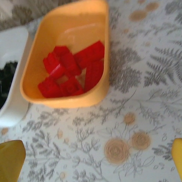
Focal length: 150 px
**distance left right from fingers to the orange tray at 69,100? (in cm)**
4.1 cm to the left.

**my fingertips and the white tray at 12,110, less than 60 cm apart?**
Yes.

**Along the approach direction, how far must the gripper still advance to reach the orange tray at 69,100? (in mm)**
126 mm.

